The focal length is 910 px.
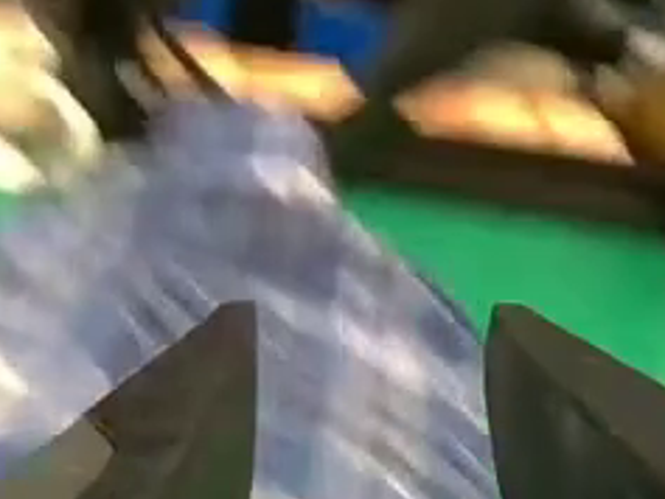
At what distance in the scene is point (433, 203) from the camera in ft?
1.791

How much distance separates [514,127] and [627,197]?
116mm

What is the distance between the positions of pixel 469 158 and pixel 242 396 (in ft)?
1.636

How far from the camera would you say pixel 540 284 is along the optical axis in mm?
494

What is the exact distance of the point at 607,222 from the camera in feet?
1.799

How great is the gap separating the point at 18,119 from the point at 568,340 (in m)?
0.494

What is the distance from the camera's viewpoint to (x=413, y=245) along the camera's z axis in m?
0.507

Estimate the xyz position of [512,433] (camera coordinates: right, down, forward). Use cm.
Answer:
(1.8, 1.9, 9.7)

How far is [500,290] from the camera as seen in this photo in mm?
487

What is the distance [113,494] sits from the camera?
0.203 feet

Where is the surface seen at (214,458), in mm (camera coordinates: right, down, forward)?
(-10, 17, 77)

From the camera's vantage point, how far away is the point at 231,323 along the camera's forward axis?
0.096 m

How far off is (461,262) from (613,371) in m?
0.416

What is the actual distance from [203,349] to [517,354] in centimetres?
3.1

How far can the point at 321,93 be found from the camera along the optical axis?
65.5cm

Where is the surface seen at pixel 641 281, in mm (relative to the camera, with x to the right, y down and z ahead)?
(166, 17, 509)

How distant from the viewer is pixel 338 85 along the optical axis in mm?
667
